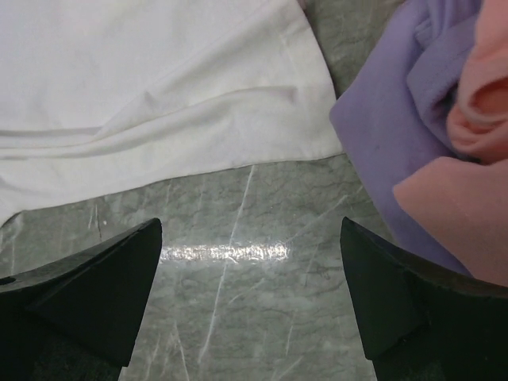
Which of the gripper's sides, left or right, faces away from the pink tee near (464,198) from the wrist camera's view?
left

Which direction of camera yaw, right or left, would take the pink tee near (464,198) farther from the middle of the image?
left

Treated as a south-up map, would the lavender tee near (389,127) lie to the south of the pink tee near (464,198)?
yes

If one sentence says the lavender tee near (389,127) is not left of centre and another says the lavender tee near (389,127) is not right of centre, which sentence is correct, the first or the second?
the first

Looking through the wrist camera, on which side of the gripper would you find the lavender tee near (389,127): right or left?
right

